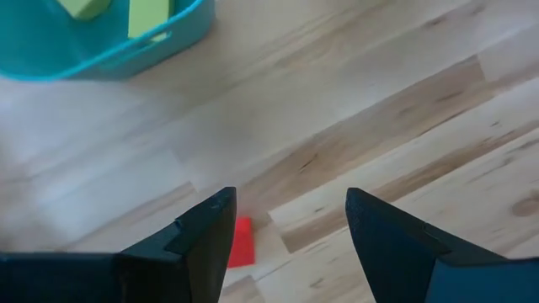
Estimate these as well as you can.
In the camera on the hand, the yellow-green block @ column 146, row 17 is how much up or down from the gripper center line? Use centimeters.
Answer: up by 8.2
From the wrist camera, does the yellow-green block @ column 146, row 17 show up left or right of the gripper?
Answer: left
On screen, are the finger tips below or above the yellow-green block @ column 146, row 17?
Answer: below
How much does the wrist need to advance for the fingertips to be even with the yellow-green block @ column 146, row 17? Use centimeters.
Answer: 12.7
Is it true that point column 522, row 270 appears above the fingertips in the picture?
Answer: no
